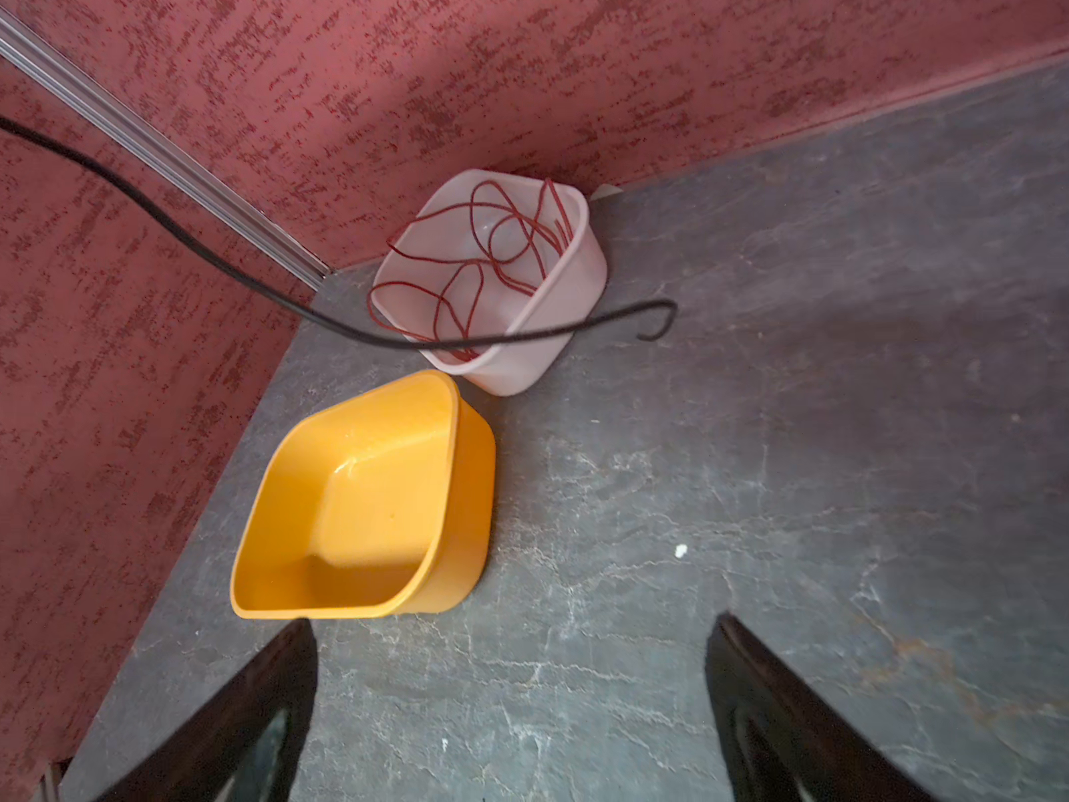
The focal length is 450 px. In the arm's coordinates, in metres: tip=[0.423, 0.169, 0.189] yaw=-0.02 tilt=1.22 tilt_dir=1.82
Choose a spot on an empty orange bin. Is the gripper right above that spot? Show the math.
Empty orange bin: at (454, 445)
Spot straight below the gripper: (724, 709)
Gap right in the picture ≈ -0.109 m
Gap up in the picture ≈ 0.135 m
Picture right, in the arm's axes = (cos(yaw), sin(yaw)) = (cos(-0.02), sin(-0.02)) = (1.000, -0.020)
Picture up, in the arm's axes = (-sin(yaw), cos(yaw)) = (0.020, 1.000)
Move = gap right · picture right + gap up · picture up = -0.109 · (1.000, -0.020) + 0.135 · (0.020, 1.000) = (-0.106, 0.137) m
New position = tip + move = (0.423, 0.169) + (-0.106, 0.137) = (0.317, 0.306) m
Distance to move = √((-0.106)² + 0.137²) = 0.173 m
Lined up (within 0.02 m)? 0.173 ≥ 0.02, so no
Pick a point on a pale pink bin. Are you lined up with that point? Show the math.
Pale pink bin: at (579, 277)
Spot straight below the gripper: (724, 709)
Gap right in the picture ≈ -0.014 m
Gap up in the picture ≈ 0.243 m
Picture right, in the arm's axes = (cos(yaw), sin(yaw)) = (cos(-0.02), sin(-0.02)) = (1.000, -0.020)
Picture up, in the arm's axes = (-sin(yaw), cos(yaw)) = (0.020, 1.000)
Move = gap right · picture right + gap up · picture up = -0.014 · (1.000, -0.020) + 0.243 · (0.020, 1.000) = (-0.009, 0.243) m
New position = tip + move = (0.423, 0.169) + (-0.009, 0.243) = (0.414, 0.412) m
Distance to move = √((-0.009)² + 0.243²) = 0.243 m
Lined up (within 0.02 m)? 0.243 ≥ 0.02, so no
